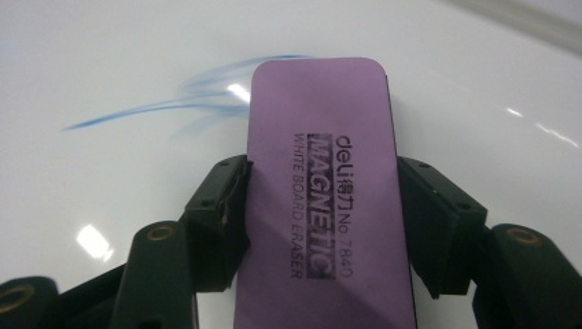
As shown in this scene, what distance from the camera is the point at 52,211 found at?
0.13 m

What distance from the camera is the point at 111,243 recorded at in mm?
122

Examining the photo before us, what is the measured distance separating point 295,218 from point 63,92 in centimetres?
14.5

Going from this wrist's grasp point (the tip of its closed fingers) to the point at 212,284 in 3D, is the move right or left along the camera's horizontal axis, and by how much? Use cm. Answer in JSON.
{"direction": "left", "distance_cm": 2.8}

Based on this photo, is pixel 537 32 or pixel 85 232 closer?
pixel 85 232

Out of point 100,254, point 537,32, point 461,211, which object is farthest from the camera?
point 537,32

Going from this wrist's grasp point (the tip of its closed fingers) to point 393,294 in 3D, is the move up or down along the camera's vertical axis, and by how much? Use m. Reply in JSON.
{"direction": "down", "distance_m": 0.027}

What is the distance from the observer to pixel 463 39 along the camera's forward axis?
147 mm

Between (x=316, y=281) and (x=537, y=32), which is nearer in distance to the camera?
(x=316, y=281)

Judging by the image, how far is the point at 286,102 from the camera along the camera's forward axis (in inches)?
3.77

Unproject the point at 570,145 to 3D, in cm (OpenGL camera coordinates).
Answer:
(11.8, 0.8, -12.5)

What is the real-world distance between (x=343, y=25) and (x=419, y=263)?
125 mm

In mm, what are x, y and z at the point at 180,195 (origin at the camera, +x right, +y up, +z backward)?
(-47, -13, -127)

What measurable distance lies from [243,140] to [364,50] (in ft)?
0.25

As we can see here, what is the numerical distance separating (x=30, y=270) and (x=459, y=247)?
15.5 cm

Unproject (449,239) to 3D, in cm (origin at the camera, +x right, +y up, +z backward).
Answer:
(3.6, -1.7, -6.6)

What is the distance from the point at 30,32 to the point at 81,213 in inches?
4.70

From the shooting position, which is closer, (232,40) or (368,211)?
(368,211)

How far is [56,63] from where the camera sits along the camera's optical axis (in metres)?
0.16

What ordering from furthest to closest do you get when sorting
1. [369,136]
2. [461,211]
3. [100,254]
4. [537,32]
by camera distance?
[537,32] > [100,254] > [369,136] > [461,211]

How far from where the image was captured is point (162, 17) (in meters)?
0.17

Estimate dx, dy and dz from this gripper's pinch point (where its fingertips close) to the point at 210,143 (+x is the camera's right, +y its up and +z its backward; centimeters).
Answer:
(-4.5, 1.6, -2.3)

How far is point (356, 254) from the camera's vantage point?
3.15 inches

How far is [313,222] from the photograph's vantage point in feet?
0.27

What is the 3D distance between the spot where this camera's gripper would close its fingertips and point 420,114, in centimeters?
6.1

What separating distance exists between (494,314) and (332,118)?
0.204 ft

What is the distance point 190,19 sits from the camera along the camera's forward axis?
6.42 inches
